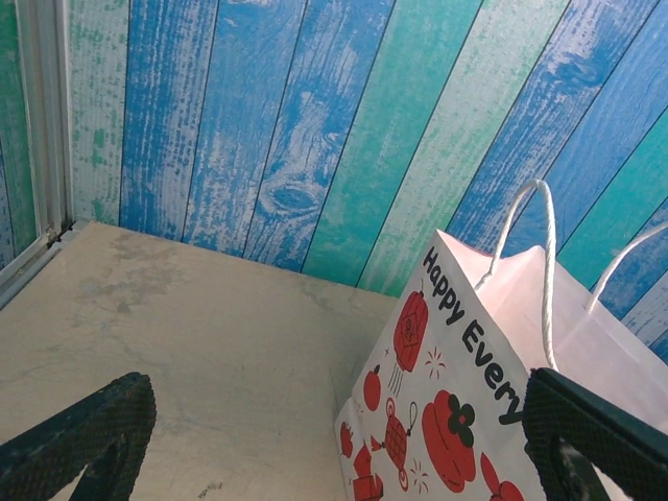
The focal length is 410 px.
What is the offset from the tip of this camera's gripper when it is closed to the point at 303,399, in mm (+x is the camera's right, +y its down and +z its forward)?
(-37, 134, 363)

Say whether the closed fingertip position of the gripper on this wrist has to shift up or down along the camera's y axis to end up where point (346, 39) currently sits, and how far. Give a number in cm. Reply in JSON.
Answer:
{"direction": "up", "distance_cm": 28.5}

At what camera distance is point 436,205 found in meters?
0.602

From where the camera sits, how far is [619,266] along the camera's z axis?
66.0 cm

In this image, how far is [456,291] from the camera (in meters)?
0.263

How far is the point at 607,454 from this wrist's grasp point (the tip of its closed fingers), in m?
0.053

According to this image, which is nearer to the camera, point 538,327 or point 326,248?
point 538,327

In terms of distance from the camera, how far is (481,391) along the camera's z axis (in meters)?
0.231

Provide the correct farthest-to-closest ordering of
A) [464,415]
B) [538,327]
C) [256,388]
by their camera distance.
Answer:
1. [256,388]
2. [538,327]
3. [464,415]

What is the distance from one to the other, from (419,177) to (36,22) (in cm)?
48.6

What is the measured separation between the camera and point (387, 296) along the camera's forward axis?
663 mm

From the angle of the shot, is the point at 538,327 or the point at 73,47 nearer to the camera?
the point at 538,327

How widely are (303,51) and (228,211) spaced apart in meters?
0.246

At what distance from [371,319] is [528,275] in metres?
0.304

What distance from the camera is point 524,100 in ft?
1.709

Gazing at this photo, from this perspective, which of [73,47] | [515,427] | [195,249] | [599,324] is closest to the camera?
[515,427]

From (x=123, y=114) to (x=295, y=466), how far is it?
0.471m

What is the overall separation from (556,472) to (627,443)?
0.081 ft

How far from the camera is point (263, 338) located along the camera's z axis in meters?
0.510

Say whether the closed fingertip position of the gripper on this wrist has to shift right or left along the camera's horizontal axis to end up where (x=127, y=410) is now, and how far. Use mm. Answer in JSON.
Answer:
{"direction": "left", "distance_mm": 44}

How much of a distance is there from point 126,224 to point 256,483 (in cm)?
42.4

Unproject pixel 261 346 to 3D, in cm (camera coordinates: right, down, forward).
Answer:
(-9.1, 11.6, 50.0)

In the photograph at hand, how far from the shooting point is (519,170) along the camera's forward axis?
22.52 inches

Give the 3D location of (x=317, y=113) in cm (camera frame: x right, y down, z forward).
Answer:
(-2.3, -17.9, 52.8)

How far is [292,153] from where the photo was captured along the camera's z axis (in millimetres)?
558

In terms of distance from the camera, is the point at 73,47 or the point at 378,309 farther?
the point at 378,309

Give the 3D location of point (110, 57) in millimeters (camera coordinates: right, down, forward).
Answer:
(-273, -233, 487)
